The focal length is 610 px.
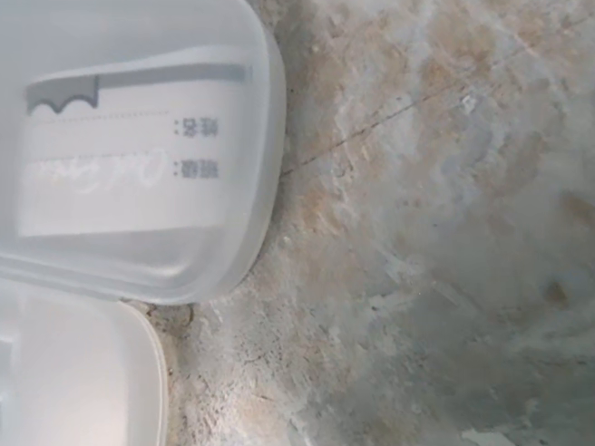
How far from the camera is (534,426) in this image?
0.440ft

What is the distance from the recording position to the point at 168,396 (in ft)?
0.506

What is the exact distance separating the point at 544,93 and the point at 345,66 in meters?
0.045

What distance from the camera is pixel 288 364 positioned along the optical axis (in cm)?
14.8

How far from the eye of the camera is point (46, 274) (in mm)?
158

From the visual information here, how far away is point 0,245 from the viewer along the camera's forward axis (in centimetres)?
16.2

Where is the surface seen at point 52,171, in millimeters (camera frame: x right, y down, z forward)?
(-66, -13, 157)

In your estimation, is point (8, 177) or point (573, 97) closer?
point (573, 97)

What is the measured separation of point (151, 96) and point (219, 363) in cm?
6.5

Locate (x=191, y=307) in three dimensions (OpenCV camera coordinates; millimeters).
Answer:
(-28, 20, 155)

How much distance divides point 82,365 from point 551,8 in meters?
0.137

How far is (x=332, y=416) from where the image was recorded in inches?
5.69

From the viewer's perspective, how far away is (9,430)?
0.161 meters

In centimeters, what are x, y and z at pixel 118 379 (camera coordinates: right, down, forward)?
(-4.7, 3.8, 15.2)

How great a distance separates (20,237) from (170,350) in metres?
0.051

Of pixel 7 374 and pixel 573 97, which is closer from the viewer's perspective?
pixel 573 97

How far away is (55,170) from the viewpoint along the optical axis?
0.157 meters

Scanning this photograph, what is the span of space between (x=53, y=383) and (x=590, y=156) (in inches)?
5.47

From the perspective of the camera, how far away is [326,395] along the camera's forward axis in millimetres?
145
